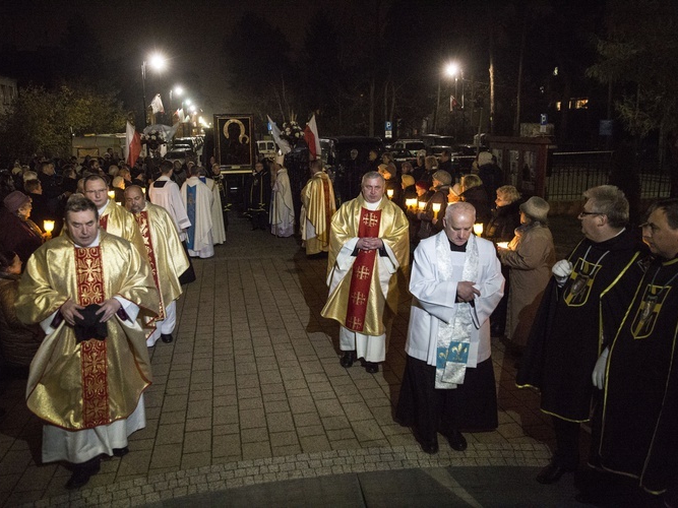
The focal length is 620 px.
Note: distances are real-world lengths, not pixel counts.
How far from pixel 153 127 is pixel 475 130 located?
33.2 meters

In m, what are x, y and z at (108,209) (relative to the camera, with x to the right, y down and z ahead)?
(-2.45, -0.47, 6.54)

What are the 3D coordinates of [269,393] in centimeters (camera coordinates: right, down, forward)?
(-69, 138, 614)

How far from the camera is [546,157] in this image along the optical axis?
11763 mm

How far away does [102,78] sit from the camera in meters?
65.5

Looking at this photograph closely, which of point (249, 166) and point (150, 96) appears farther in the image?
point (150, 96)

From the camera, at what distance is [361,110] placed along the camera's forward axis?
48.0 meters

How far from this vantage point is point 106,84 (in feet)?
199

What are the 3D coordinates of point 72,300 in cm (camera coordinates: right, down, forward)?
(-192, 33, 444)

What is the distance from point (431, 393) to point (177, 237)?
3868 millimetres

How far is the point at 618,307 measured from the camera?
13.5 feet

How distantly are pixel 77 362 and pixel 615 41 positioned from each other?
18.2 m

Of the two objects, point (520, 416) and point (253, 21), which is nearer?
point (520, 416)

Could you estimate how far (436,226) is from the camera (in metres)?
8.56

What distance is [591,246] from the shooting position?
4.31m

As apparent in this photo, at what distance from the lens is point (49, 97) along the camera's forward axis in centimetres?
3213

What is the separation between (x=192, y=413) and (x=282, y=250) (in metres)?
7.87

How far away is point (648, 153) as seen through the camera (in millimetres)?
18914

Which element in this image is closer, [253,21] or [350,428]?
[350,428]

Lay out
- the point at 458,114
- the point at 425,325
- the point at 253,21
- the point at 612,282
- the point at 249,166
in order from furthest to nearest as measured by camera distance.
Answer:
the point at 253,21
the point at 458,114
the point at 249,166
the point at 425,325
the point at 612,282

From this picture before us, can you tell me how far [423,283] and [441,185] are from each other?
13.9 ft

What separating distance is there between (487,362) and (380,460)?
45.3 inches

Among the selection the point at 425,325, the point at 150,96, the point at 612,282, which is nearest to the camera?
the point at 612,282
